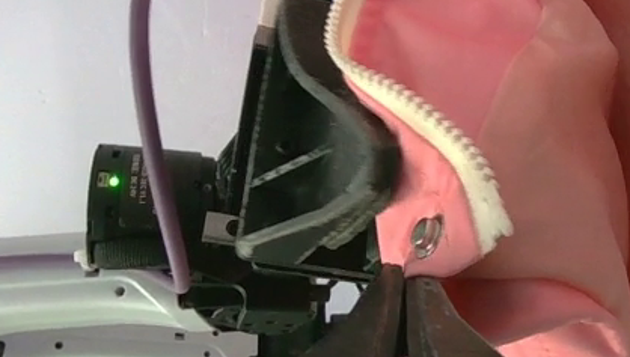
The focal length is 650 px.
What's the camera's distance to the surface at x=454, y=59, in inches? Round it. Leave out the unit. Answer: 7
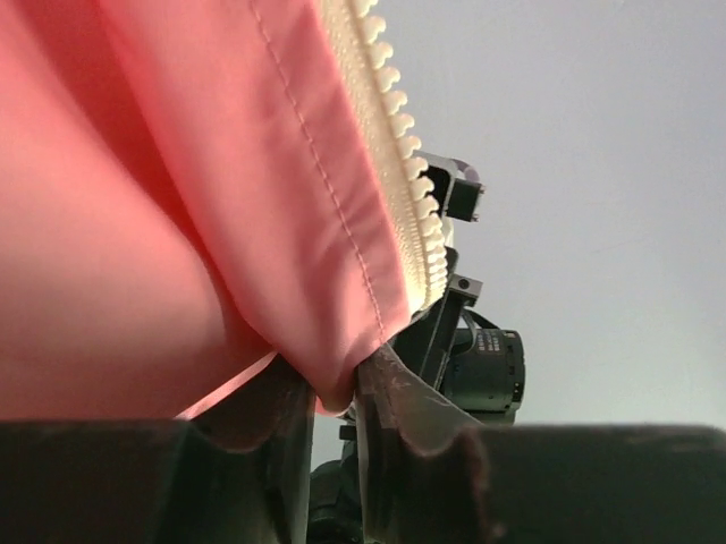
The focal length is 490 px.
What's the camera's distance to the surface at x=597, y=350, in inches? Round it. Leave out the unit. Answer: 27
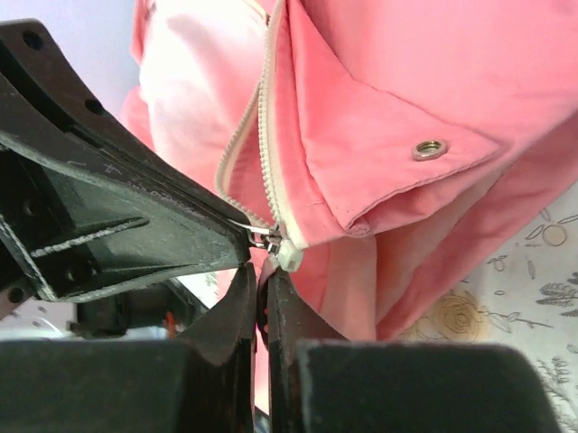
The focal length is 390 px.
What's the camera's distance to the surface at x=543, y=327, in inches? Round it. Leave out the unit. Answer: 7
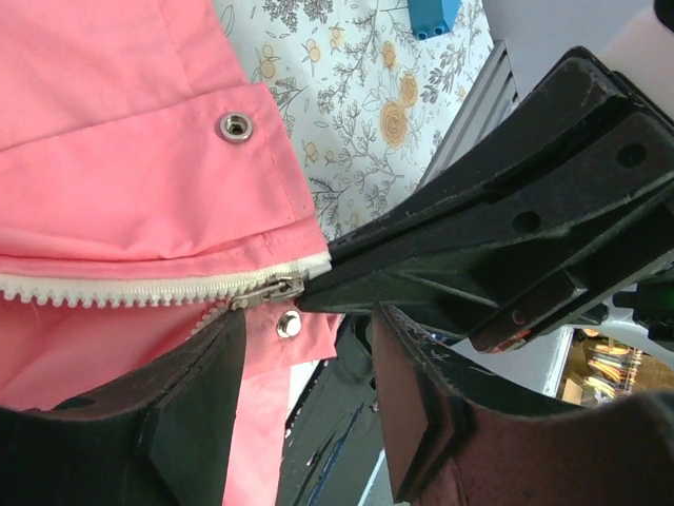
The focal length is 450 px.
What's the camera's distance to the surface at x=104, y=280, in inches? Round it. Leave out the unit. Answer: 5
